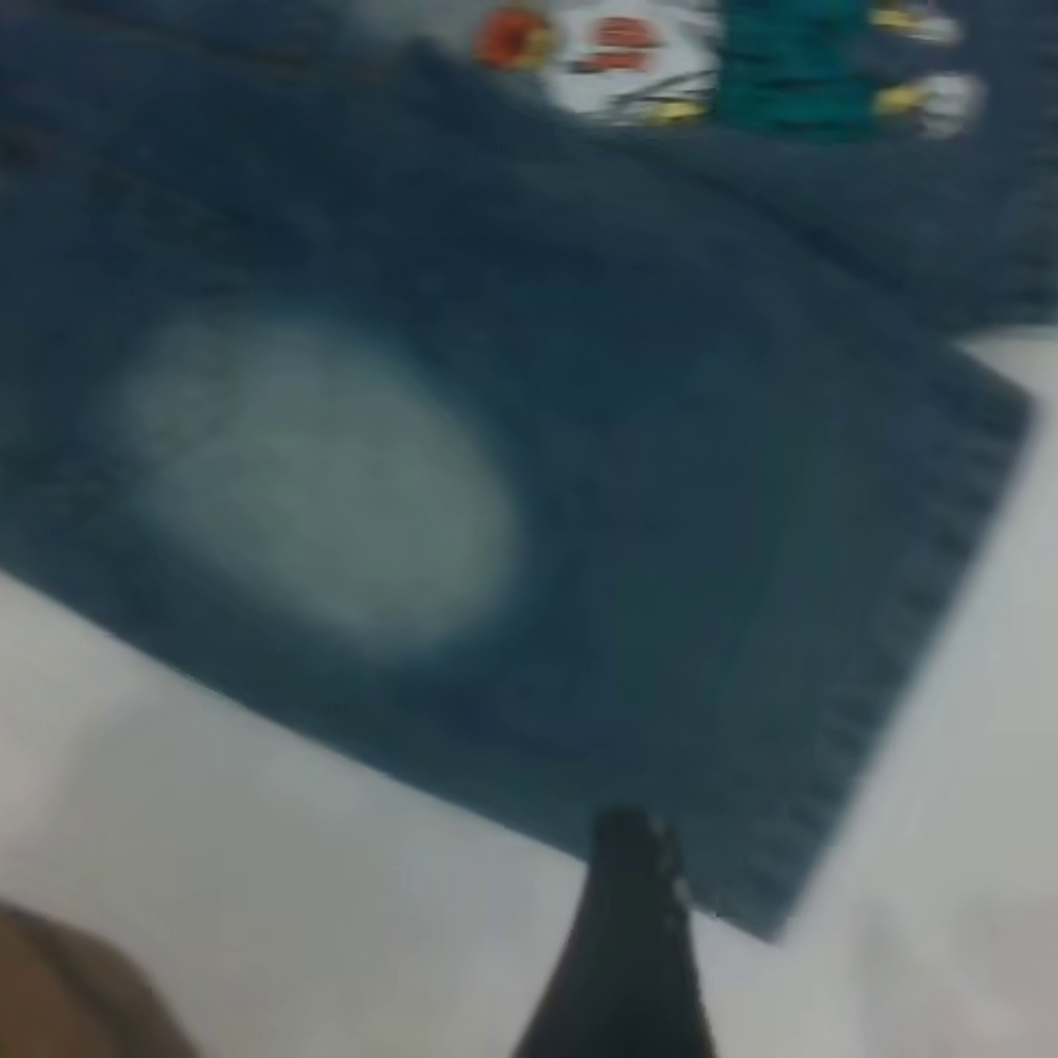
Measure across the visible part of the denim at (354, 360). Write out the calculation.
True size ≈ 23.5 cm
Endpoints: (214, 687), (478, 74)
Apparent size = sqrt((478 - 214)^2 + (687 - 74)^2) = 667 px
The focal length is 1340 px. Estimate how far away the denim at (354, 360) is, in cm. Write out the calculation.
Distance = focal length * true size / apparent size = 1340 * 23.5 / 667 = 47.2 cm
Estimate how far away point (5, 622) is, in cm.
47.7
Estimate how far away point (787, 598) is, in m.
0.411
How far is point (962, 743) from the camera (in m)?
0.394
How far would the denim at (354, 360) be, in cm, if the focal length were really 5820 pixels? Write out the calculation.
Distance = focal length * true size / apparent size = 5820 * 23.5 / 667 = 205.1 cm
